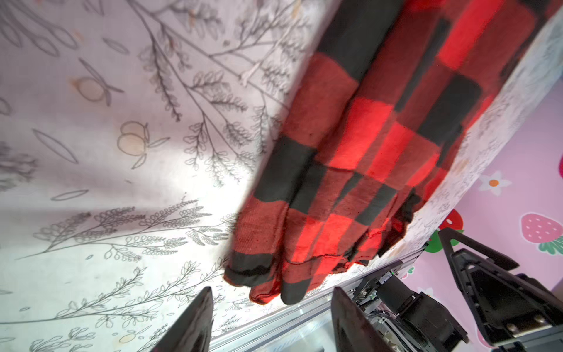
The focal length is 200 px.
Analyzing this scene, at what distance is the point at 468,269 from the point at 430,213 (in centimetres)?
23.7

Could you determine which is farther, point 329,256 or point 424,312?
point 424,312

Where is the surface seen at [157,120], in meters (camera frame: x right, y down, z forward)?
(-0.047, -0.024, 0.079)

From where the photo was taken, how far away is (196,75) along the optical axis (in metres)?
0.079

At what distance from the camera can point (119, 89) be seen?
0.069 metres

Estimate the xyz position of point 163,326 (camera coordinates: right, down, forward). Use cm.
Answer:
(-8.2, 9.9, 14.6)

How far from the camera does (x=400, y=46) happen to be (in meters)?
0.097

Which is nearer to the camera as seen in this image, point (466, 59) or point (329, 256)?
point (466, 59)

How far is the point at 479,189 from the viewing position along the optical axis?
54.8cm

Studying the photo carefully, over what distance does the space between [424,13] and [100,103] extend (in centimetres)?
14.1

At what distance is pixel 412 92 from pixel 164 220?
14.8cm

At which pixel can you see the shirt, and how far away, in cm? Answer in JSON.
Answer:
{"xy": [350, 152], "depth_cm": 11.7}

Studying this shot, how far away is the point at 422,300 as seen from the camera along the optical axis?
407 millimetres

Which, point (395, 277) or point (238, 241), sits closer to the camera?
point (238, 241)

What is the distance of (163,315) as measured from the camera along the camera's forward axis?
0.459 feet

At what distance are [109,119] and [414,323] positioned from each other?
1.776 feet

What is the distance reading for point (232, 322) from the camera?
20.0cm

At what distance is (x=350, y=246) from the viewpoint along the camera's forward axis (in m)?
0.185
